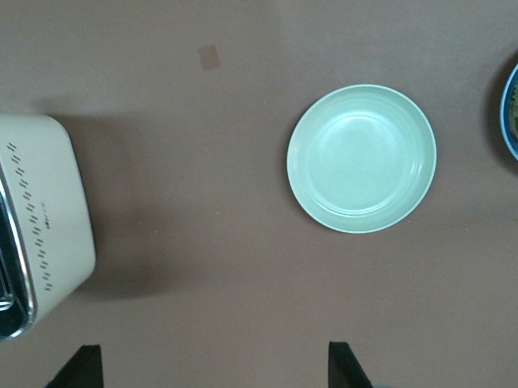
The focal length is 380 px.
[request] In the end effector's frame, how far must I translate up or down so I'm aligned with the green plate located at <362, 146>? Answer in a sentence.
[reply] The up/down move of the end effector in its own frame that lines it up with the green plate located at <362, 146> is 114 millimeters up.
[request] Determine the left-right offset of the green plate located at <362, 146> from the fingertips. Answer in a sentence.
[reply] Measured left/right from the fingertips, the green plate located at <362, 146> sits 175 millimeters right.
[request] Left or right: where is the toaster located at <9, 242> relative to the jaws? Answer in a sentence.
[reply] To reach the toaster located at <9, 242>, the hand has to go left.
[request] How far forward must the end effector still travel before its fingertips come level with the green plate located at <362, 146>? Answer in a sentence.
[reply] The forward offset of the green plate located at <362, 146> from the gripper's fingertips along the gripper's axis is 371 millimeters.
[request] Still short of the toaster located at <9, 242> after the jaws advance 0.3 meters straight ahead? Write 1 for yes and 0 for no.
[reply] 0
